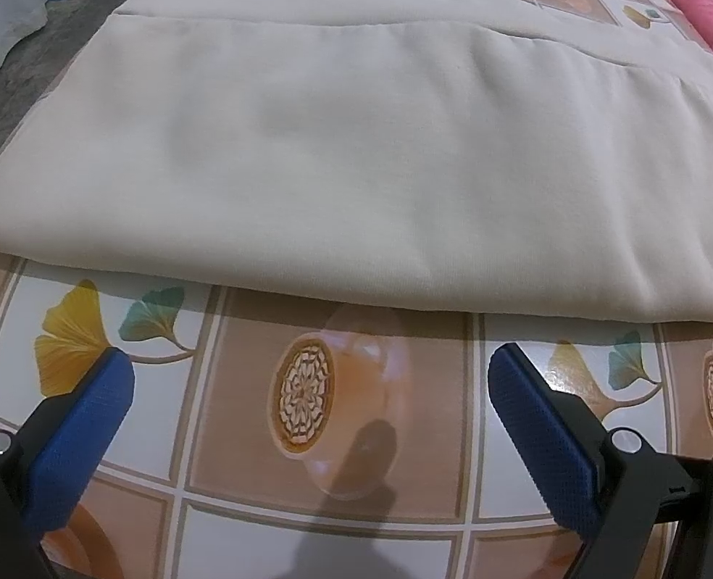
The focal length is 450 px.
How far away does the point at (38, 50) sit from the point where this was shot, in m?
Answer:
Approx. 0.960 m
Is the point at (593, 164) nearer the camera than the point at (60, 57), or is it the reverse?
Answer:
The point at (593, 164)
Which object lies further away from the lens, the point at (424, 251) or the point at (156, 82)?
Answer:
The point at (156, 82)
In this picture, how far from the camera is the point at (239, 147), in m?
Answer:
Approx. 0.167 m
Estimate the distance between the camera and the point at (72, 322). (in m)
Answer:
Approx. 0.153 m
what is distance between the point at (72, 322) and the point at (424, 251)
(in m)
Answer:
Approx. 0.139 m
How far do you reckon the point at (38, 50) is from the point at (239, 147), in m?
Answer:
Approx. 1.379 m
